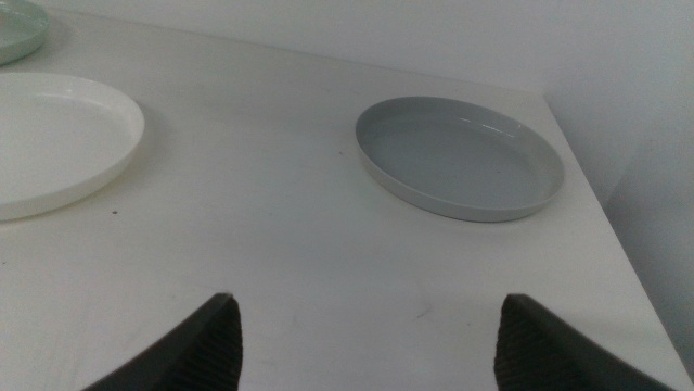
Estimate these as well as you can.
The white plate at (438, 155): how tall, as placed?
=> approx. 1.6 cm
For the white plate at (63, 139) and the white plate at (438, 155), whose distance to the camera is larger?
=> the white plate at (438, 155)
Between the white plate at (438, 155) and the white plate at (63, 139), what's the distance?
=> approx. 31.5 cm
